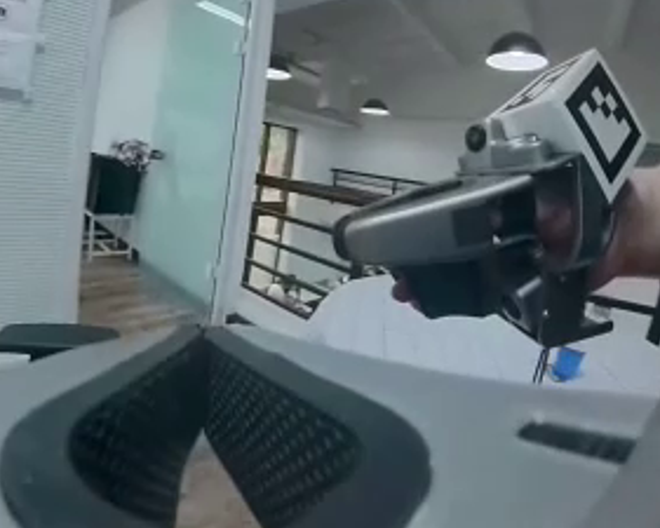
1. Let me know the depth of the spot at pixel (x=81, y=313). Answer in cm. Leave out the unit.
176.1
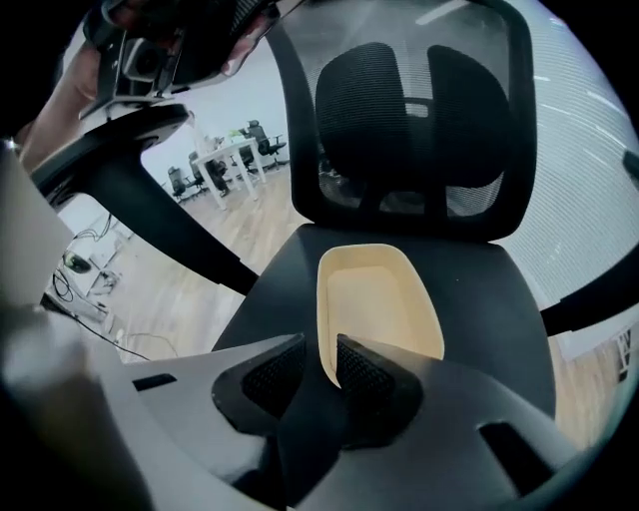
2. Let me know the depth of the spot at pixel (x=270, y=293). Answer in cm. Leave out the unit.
23.4
